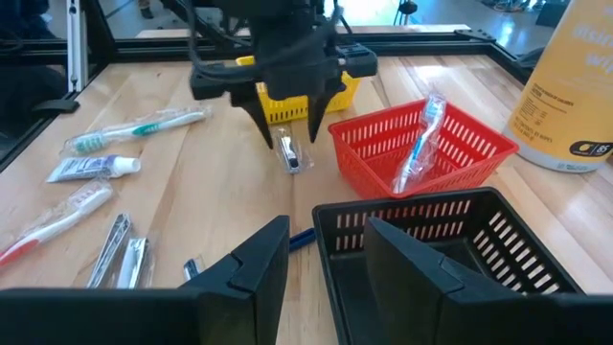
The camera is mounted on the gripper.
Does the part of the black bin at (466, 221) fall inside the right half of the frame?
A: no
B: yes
B

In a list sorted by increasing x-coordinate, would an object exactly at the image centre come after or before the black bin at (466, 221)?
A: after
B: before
B

